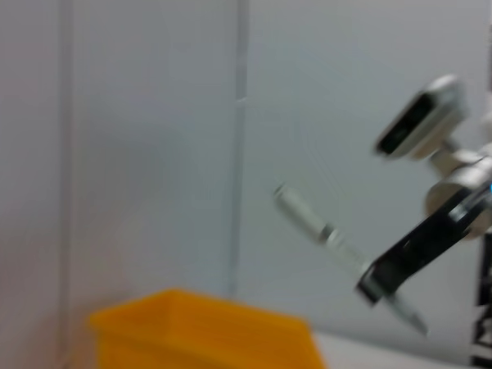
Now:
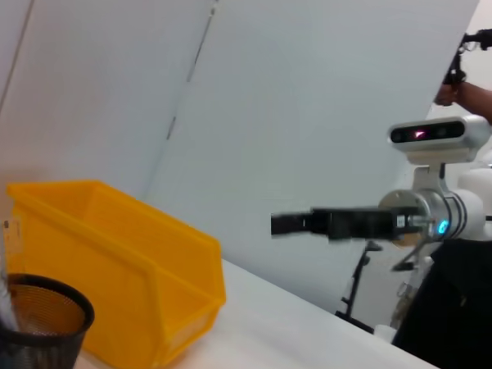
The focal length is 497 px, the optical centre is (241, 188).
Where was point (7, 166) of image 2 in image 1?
[88, 298]
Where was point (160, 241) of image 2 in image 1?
[247, 335]
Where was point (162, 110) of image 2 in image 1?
[225, 203]
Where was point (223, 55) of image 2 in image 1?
[268, 134]
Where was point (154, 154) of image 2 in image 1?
[229, 247]
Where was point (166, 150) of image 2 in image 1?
[240, 240]
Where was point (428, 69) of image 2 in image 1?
[478, 83]
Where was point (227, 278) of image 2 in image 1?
[334, 357]
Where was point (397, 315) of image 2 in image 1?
out of view
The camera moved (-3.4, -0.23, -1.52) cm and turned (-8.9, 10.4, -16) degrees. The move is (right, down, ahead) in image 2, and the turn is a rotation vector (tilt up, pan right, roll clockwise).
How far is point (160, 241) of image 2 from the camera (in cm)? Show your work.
Same point in image 1: (247, 335)
Lens distortion: small
Corrected for the turn = (247, 335) rotated by (8.9, -10.4, 16) degrees = (128, 241)
Shift in x = 128 − 160 = -32 px
Pixels from centre = 128 − 241 = -113 px
Depth = (focal length × move right − pixels from centre × move ahead) / shift = (497 × (-3.4) − (-113) × (-1.52)) / (-32) = (-1689.8 − 171.76) / (-32) = -1861.56 / (-32) = 58.2 cm
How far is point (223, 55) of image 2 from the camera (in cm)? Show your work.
Same point in image 1: (268, 134)
Lens distortion: small
Corrected for the turn = (268, 134) rotated by (8.9, -10.4, 16) degrees = (203, 52)
Shift in x = 203 − 223 = -20 px
Pixels from centre = 203 − 241 = -38 px
Depth = (focal length × move right − pixels from centre × move ahead) / shift = (497 × (-3.4) − (-38) × (-1.52)) / (-20) = (-1689.8 − 57.76) / (-20) = -1747.56 / (-20) = 87.4 cm
